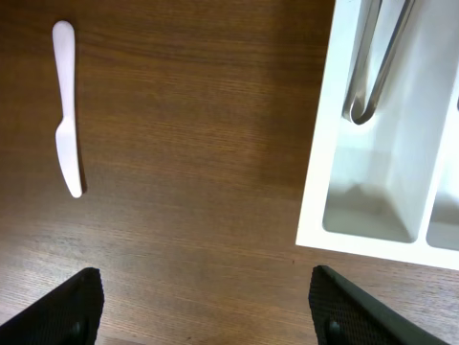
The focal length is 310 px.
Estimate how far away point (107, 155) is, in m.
0.32
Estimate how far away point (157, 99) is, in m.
0.30
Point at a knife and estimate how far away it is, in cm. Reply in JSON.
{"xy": [64, 37], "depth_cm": 30.5}
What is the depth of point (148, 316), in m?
0.34
